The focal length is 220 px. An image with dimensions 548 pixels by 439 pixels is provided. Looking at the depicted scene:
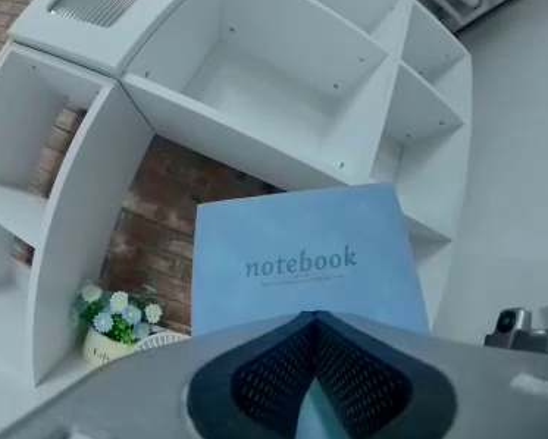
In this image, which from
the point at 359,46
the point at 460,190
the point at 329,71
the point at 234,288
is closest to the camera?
the point at 234,288

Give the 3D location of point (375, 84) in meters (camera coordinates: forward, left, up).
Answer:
(0.384, -0.204, 0.286)

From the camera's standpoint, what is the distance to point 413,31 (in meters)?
0.467

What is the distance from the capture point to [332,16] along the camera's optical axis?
1.081ft

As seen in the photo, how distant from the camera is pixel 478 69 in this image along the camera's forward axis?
68.6cm

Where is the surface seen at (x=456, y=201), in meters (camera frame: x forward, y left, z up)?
(0.410, -0.423, 0.036)

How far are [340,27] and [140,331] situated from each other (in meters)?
0.715

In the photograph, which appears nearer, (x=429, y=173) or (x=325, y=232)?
(x=325, y=232)

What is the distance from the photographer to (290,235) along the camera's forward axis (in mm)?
139

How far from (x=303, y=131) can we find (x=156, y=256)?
506 millimetres

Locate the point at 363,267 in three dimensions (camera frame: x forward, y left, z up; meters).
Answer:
(0.124, -0.053, -0.030)

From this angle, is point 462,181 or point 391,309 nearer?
point 391,309

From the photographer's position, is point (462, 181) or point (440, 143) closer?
point (462, 181)

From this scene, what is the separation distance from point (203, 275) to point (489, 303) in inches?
33.49

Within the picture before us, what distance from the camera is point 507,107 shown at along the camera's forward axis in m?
0.536

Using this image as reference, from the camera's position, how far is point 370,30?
1.751 ft

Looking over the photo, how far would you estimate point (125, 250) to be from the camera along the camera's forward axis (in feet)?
1.768

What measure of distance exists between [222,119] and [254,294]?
0.249 metres

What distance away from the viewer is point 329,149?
19.85 inches

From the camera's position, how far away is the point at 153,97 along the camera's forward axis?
11.37 inches

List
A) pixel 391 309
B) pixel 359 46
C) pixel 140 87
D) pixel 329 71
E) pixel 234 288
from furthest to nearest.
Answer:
pixel 329 71, pixel 359 46, pixel 140 87, pixel 234 288, pixel 391 309

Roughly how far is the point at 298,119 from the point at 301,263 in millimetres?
532

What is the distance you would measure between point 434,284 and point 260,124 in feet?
1.900
